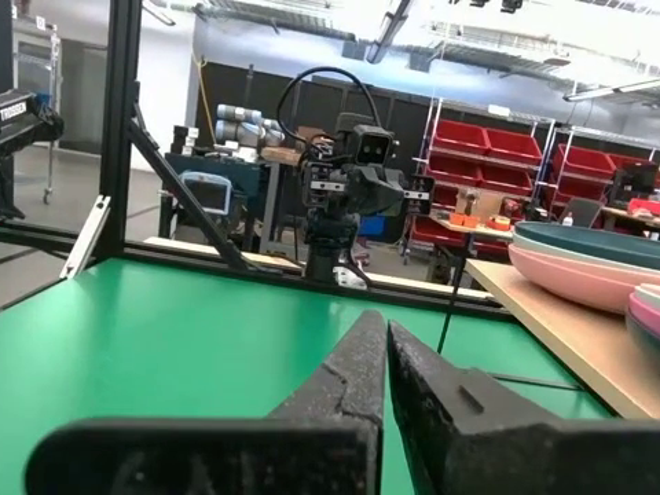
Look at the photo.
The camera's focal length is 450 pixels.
depth from camera for the spot at 469,83
(in metres) Answer: The spot at 469,83 has a depth from the camera of 4.88 metres.
does the spot at 239,400 exceed 0.7 metres in distance from the camera Answer: No.
What's the range from the camera to the spot at 84,318 (metres)? Answer: The distance between the lens and the spot at 84,318 is 0.52 metres.
I need to know: is the spot at 488,227 over 2 metres from the camera? Answer: Yes.
